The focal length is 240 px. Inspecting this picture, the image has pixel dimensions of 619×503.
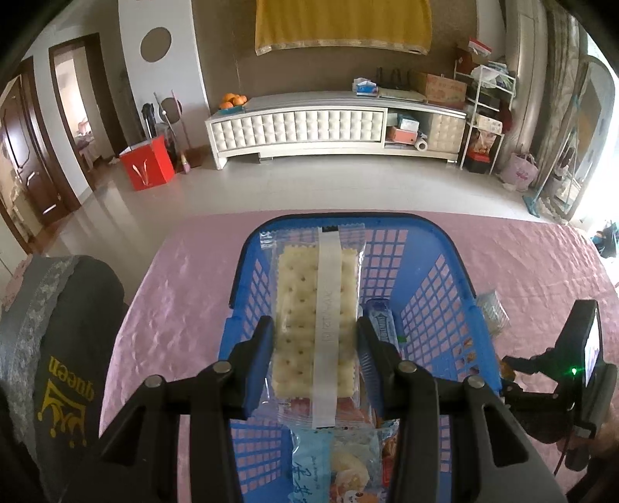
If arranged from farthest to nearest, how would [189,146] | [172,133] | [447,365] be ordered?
[189,146] → [172,133] → [447,365]

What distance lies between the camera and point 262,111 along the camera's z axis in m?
1.22

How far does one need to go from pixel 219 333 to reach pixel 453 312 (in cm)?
26.2

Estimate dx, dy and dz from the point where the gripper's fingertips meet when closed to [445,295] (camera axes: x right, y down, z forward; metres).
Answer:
(0.116, -0.003, 0.053)

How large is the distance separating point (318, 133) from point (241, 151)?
0.53 metres

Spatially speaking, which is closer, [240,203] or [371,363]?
[371,363]

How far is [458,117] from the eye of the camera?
1160 mm

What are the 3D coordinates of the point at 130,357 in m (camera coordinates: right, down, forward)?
(-0.262, 0.140, 0.242)

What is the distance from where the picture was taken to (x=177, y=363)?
24.4cm

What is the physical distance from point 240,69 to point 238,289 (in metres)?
1.83

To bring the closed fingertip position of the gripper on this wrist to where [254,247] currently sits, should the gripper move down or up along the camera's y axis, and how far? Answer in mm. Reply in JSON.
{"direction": "up", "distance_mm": 45}

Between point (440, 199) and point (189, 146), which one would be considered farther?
point (189, 146)

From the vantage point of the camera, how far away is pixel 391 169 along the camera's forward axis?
139.1 cm

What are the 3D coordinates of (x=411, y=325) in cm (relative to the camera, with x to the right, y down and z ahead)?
(11.1, 7.5, 24.3)

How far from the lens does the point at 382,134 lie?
4.392ft

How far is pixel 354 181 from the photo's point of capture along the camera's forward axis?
131.0 centimetres

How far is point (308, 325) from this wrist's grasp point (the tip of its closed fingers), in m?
0.02

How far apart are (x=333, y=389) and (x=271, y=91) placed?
186.5 cm

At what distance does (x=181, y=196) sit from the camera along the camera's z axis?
1363 millimetres

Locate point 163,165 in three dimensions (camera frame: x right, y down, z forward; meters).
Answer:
(-1.126, -0.710, 1.414)

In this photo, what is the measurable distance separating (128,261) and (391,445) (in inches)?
56.18

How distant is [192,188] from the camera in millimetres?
1407

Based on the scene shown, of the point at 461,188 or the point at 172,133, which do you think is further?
the point at 172,133

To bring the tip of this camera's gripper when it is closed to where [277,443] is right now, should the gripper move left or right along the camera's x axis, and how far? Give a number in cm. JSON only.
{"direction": "left", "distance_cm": 3.4}

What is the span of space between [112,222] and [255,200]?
120.5cm

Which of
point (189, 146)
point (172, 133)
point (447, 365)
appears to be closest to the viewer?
point (447, 365)

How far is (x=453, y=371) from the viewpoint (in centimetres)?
15.5
